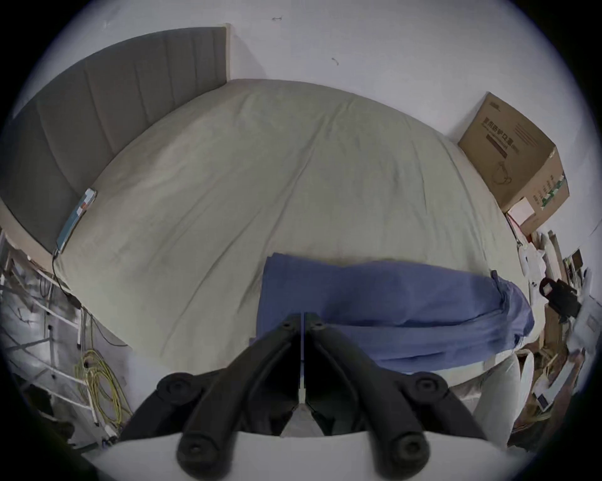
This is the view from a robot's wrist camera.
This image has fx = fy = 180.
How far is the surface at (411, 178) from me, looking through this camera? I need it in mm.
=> 344 millimetres
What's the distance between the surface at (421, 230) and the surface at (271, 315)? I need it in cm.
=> 27.7 centimetres
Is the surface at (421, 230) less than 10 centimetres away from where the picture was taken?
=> nope
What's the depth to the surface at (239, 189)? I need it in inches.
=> 9.9 inches
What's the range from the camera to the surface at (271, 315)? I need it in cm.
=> 17.2 centimetres
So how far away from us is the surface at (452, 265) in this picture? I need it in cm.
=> 24.2 centimetres
